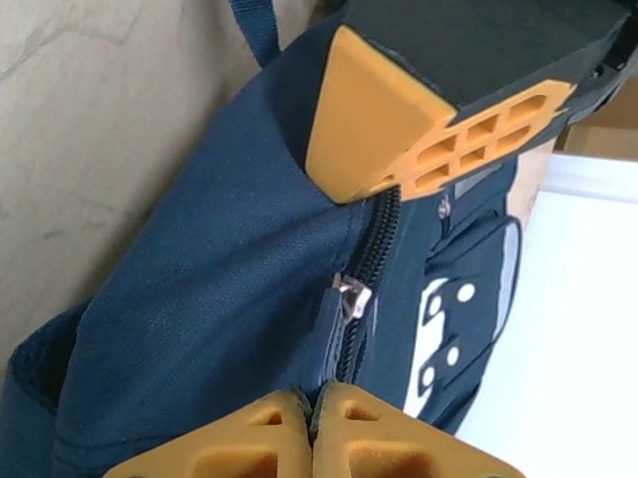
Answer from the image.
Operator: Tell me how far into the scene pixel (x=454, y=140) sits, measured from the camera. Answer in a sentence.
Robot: In camera coordinates, pixel (x=454, y=140) has a depth of 12.9 centimeters.
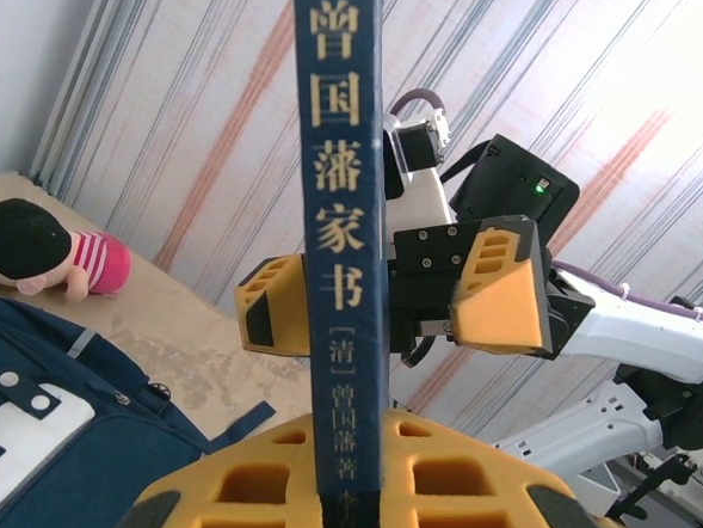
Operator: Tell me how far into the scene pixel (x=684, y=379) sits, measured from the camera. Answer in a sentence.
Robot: In camera coordinates, pixel (x=684, y=379) has a depth of 43.2 centimeters.
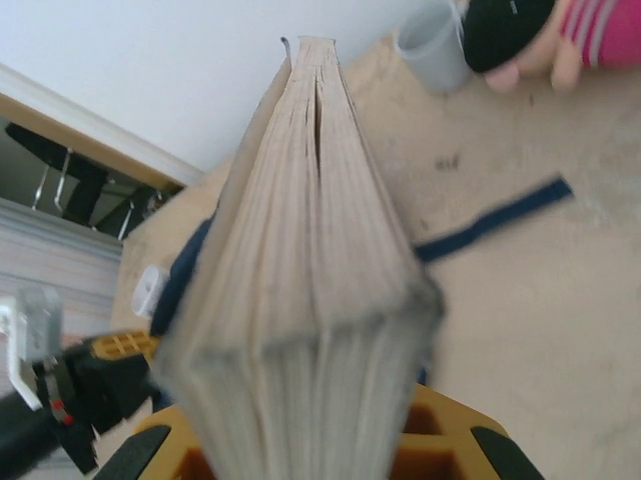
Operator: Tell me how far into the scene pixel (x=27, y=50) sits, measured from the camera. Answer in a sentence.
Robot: In camera coordinates, pixel (x=27, y=50) has a depth of 61.5 centimeters.
